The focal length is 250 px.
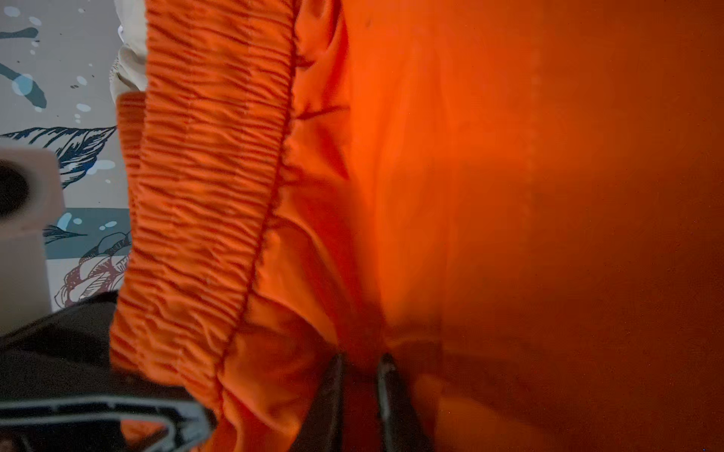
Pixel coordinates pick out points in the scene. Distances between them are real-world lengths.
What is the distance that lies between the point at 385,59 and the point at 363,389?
10.0 cm

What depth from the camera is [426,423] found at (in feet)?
0.24

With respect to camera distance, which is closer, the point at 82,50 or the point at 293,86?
the point at 293,86

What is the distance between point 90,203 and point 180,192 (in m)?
0.55

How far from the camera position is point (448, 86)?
0.211 ft

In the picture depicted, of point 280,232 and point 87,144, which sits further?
point 87,144

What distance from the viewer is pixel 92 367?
9.1cm

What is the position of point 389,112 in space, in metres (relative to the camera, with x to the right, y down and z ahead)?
(0.009, -0.033, 0.082)

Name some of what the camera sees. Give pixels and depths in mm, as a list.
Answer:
- thick gathered waistband (204, 176): 86 mm

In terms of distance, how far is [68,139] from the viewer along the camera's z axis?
0.41 m

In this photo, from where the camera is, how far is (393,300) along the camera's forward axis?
3.40 inches

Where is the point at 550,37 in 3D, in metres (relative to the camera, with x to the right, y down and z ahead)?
(0.039, -0.035, 0.052)

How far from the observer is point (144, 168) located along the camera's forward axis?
84 millimetres

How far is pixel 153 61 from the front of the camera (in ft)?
0.28

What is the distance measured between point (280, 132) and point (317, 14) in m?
0.04

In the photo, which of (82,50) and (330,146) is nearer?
(330,146)

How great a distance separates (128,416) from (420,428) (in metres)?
0.10

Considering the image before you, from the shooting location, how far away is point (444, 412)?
0.07m
